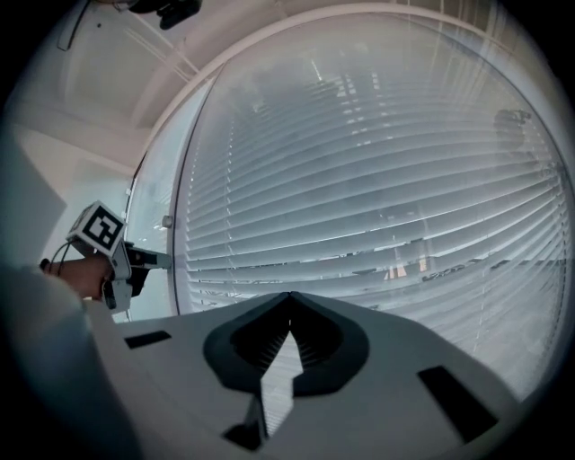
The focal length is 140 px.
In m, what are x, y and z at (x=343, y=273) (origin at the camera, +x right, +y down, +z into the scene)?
(0.064, 0.054, 0.147)

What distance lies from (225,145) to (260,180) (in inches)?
6.55

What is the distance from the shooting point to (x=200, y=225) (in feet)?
0.87

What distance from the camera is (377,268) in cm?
13.2

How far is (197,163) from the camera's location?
314mm

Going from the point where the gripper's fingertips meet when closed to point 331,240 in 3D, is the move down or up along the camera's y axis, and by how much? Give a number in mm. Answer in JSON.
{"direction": "up", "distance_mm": 37}

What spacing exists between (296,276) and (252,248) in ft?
0.26

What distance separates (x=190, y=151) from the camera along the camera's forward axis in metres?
0.32

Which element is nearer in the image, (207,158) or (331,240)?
(331,240)

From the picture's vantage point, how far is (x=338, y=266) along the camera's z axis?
15.1 centimetres

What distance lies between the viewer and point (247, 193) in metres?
0.22

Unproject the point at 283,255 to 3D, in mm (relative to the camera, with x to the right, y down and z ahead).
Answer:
(-7, 38, 181)

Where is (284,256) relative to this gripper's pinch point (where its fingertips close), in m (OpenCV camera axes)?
(0.001, -0.014, 0.073)

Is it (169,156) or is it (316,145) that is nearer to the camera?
(316,145)

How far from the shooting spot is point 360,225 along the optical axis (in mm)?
146

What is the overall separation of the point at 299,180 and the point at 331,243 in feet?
0.32

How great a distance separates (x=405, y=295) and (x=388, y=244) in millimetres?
61

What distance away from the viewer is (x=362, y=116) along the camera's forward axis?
0.516 ft

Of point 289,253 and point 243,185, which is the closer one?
point 289,253

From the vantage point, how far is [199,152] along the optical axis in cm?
32.0

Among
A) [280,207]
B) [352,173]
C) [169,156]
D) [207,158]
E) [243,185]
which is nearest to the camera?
[352,173]

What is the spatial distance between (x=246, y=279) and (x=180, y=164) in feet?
1.19

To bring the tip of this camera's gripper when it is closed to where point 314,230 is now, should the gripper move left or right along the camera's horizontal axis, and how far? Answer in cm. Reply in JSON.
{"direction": "right", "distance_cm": 4.0}

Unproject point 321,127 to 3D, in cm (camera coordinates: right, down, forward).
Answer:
(5.1, -15.8, 18.2)

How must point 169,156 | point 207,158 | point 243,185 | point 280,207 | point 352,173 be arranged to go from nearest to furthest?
point 352,173 < point 280,207 < point 243,185 < point 207,158 < point 169,156

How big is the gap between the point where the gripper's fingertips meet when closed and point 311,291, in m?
0.07

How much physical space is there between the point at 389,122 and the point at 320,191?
0.15 metres
